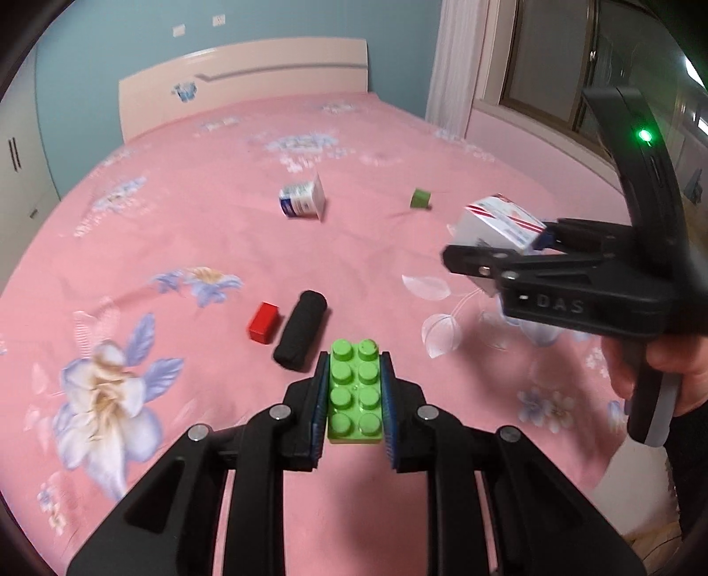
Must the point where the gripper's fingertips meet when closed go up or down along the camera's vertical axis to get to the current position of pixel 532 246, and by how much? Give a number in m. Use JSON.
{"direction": "up", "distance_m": 0.065}

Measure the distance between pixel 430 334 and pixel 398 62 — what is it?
2157 mm

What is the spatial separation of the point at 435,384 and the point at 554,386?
0.496 feet

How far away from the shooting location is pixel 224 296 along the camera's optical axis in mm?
302

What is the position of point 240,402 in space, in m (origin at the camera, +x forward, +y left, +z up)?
(0.223, 0.109, -0.101)

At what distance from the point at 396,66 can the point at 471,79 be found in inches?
22.95

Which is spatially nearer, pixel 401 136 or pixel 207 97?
pixel 401 136

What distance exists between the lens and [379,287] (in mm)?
334

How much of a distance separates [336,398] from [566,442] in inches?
10.95

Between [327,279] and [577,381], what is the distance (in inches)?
13.83

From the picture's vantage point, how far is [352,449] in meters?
0.203

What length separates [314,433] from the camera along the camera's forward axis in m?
0.074

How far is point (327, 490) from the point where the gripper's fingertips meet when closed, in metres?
0.132

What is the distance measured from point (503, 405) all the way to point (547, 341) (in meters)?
0.120

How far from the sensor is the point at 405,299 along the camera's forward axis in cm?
32.0

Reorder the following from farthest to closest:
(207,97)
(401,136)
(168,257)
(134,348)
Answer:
(207,97) > (401,136) > (168,257) > (134,348)

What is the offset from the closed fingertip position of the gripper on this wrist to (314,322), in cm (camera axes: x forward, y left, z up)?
(14.6, 4.3, 0.6)

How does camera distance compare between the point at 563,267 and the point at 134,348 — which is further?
the point at 134,348

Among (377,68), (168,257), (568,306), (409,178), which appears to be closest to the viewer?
(568,306)

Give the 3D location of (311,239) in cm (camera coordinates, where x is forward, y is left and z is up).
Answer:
(39.4, 6.7, 8.2)

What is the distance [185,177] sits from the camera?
1.853 feet

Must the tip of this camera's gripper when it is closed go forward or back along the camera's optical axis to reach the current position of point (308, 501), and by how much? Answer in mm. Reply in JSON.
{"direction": "forward", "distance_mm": 37}

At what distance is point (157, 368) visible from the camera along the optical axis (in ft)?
0.752

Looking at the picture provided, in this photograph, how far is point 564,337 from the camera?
0.283 meters

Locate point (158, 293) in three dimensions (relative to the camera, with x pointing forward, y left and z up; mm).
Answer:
(291, 266, 2)

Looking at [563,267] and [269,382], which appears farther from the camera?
[269,382]

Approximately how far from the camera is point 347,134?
80.1cm
